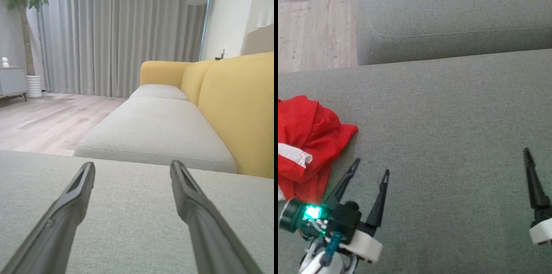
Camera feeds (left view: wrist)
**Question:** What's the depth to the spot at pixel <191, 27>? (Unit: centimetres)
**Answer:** Around 323.0 cm.

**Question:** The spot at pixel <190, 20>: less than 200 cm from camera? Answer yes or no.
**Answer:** No.

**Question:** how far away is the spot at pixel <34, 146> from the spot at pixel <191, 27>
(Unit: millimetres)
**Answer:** Around 3114 mm.

